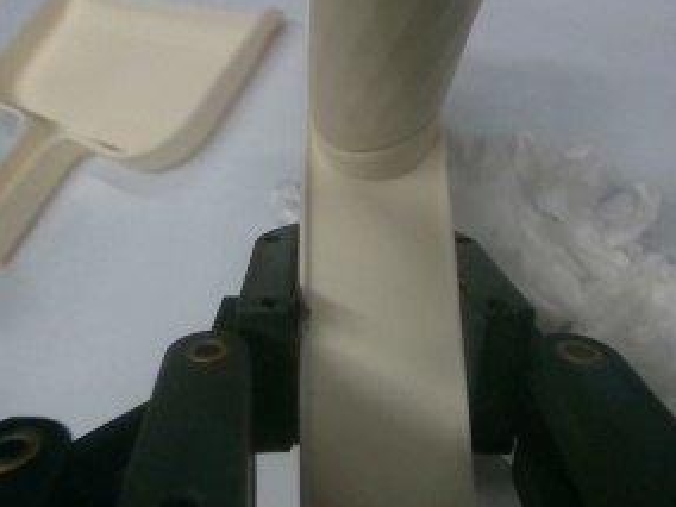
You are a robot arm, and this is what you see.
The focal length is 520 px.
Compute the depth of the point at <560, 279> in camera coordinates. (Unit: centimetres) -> Around 16.2 cm.
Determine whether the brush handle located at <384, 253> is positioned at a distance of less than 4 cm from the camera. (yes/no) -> no
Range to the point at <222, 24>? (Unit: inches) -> I'd say 10.4 in.
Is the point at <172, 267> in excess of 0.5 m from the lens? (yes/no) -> no
